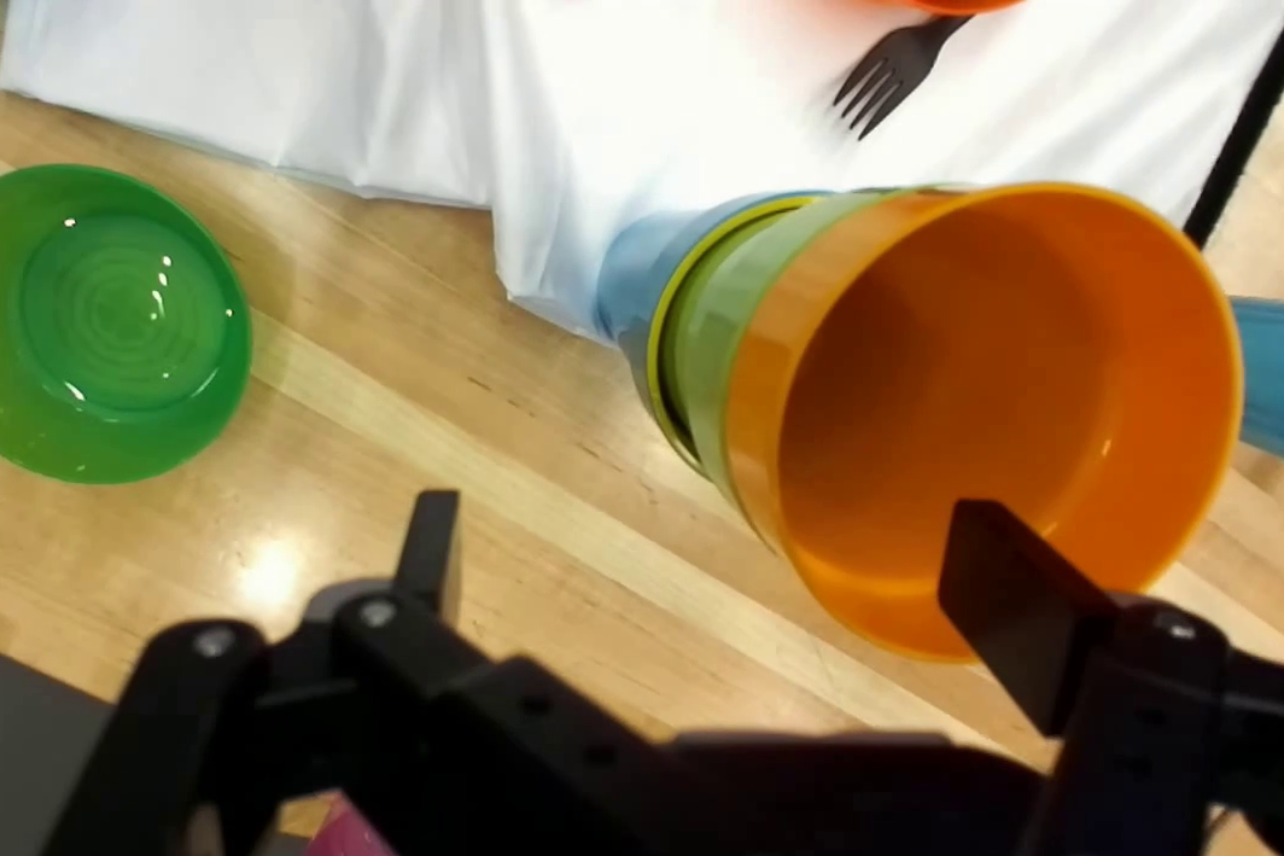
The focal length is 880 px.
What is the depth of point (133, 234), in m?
0.364
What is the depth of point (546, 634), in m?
0.435
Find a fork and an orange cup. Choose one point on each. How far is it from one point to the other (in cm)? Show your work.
Fork: at (896, 68), depth ~ 36.9 cm
Orange cup: at (992, 354), depth ~ 20.8 cm
Offset in the image plane ~ 14.0 cm
Depth offset = 36.9 - 20.8 = 16.1 cm
Total distance = sqrt(offset in the image plane**2 + depth offset**2) = sqrt(14.0**2 + 16.1**2) = 21.3 cm
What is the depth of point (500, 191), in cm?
34.8
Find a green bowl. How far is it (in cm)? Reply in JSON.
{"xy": [80, 312], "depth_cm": 37.0}
